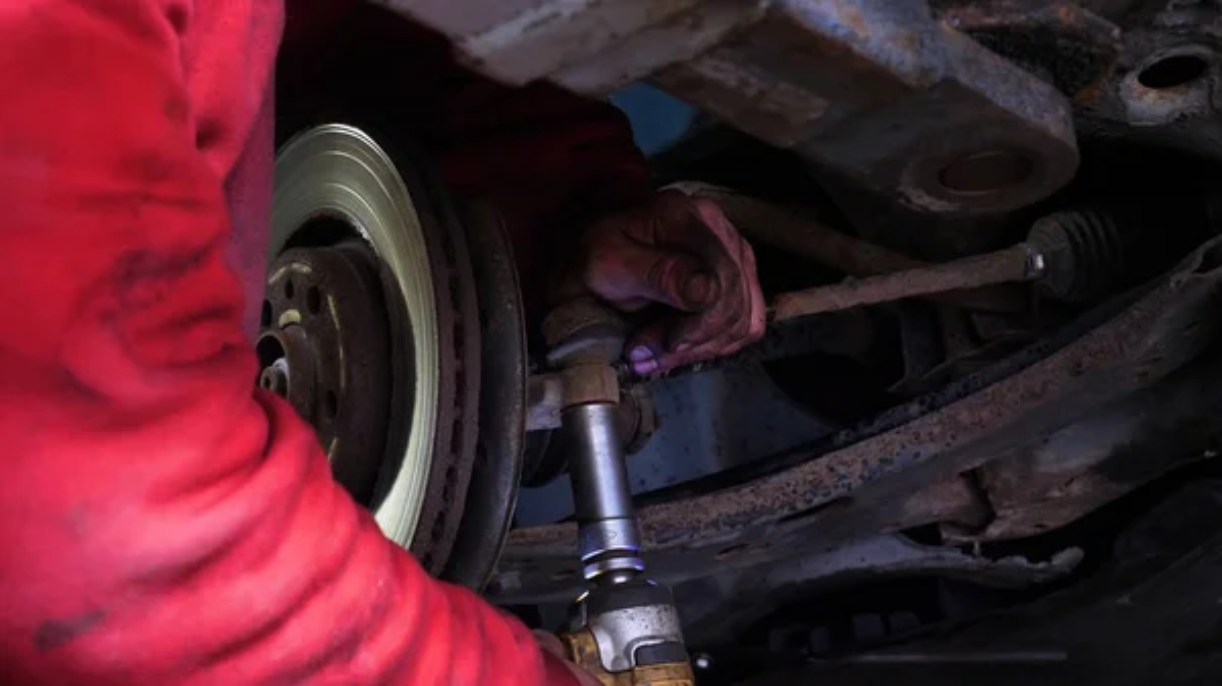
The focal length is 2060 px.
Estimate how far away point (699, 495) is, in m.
1.365
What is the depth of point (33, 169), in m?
0.804
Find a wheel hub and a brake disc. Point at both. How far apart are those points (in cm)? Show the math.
Wheel hub: pixel (330, 353), depth ≈ 117.3 cm
Brake disc: pixel (375, 328), depth ≈ 118.5 cm
Offset across the image ≈ 2.8 cm
Depth offset = 118.5 - 117.3 = 1.2 cm
Distance = √(offset across the image² + depth offset²) = √(2.8² + 1.2²) = 3.0 cm
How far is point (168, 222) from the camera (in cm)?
83.5
